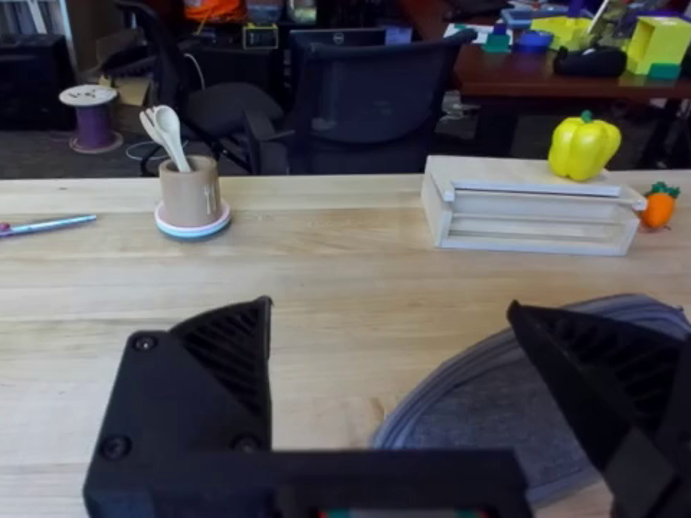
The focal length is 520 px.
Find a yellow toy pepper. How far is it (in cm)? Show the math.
Pixel: (586, 138)
Endpoints: (555, 132), (607, 163)
Span in the image = sqrt((607 - 555)^2 + (163 - 132)^2) = 61 px
Real span: about 5.6 cm
Depth = focal length * real span / span in the image = 520 * 5.6 / 61 = 47.7 cm
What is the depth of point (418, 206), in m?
0.536
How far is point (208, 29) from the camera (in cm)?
244.4
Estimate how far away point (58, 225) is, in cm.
50.2
